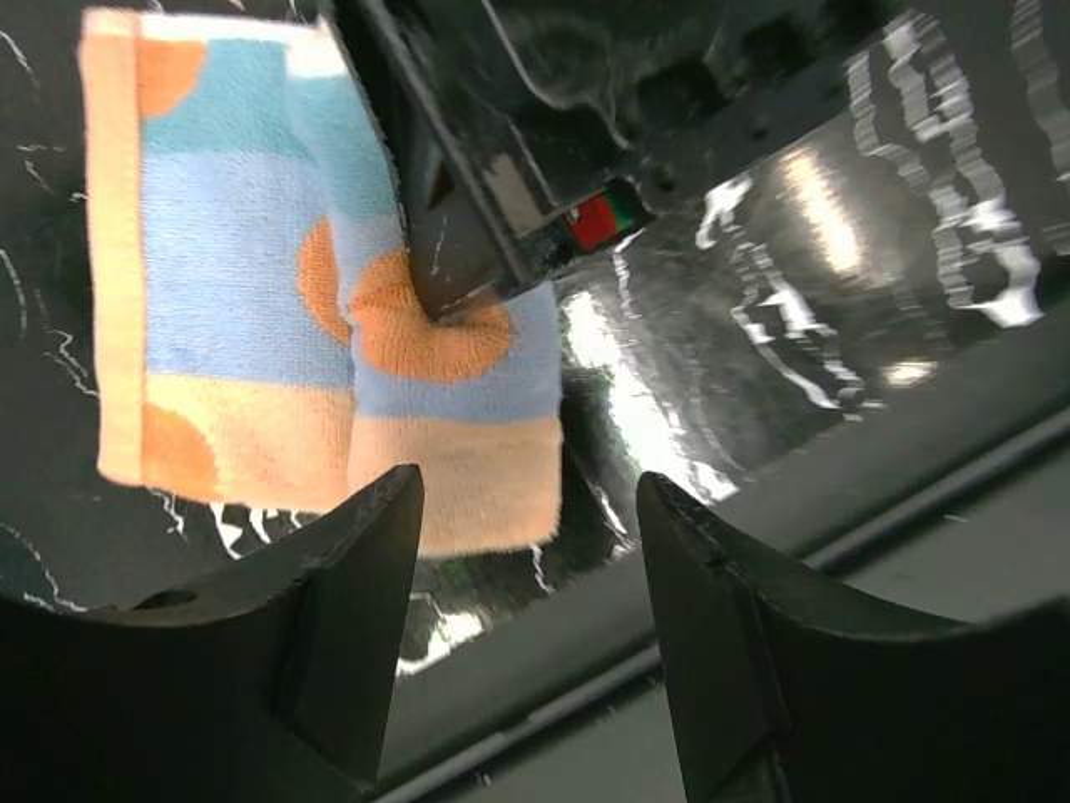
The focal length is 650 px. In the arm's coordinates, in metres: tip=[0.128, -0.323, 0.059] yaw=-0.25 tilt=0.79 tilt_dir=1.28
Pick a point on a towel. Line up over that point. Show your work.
Towel: at (276, 368)
Where the gripper would land: (525, 468)
Offset right in the picture: about -0.069 m
Offset up in the picture: about 0.027 m
Picture right, in the arm's axes = (cos(yaw), sin(yaw)) = (cos(-0.25), sin(-0.25)) = (0.969, -0.247)
Picture up, in the arm's axes = (-sin(yaw), cos(yaw)) = (0.247, 0.969)
Move = offset right * picture right + offset up * picture up = -0.069 * (0.969, -0.247) + 0.027 * (0.247, 0.969) = (-0.060, 0.043) m
Goal = tip + move = (0.128, -0.323) + (-0.060, 0.043) = (0.068, -0.280) m
Length of the move = sqrt((-0.060)^2 + 0.043^2) = 0.074 m
Lined up before moving (within 0.02 m)? 0.074 >= 0.02, so no
